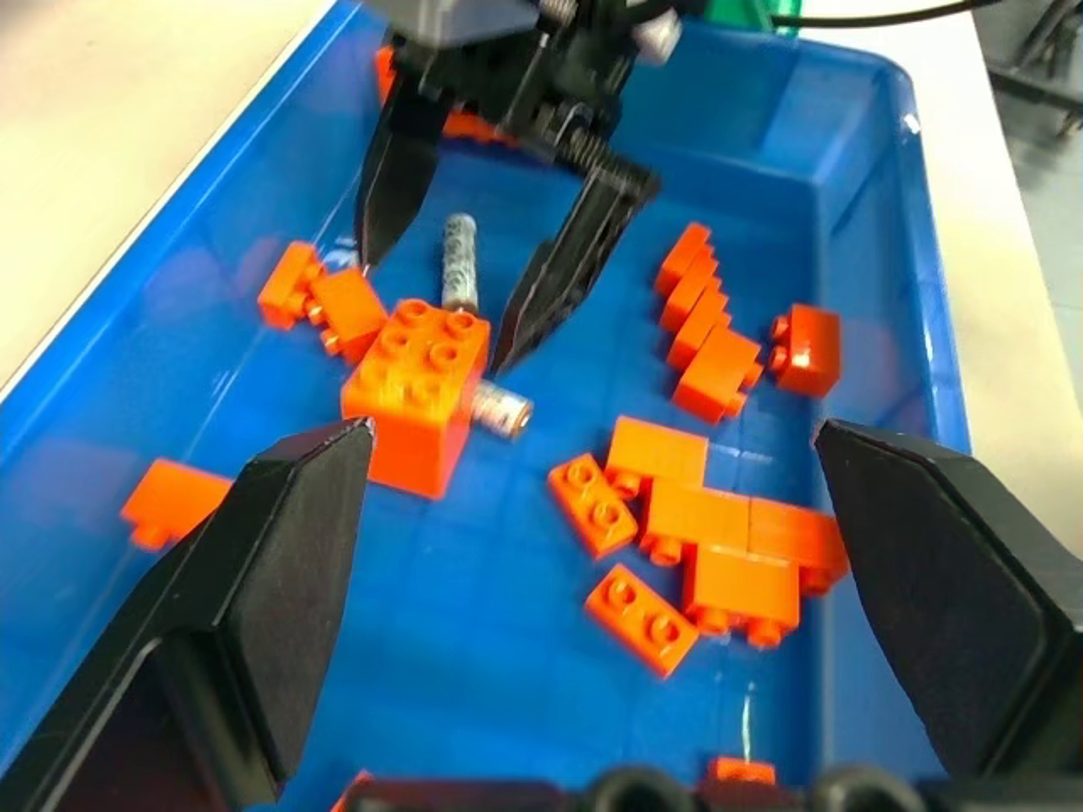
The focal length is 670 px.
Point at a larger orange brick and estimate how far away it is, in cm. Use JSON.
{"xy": [648, 452], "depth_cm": 19.8}
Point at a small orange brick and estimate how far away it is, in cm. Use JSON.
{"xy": [593, 506], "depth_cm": 19.3}
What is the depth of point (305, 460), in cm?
7.7
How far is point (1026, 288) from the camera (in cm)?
28.1
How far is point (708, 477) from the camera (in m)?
0.209
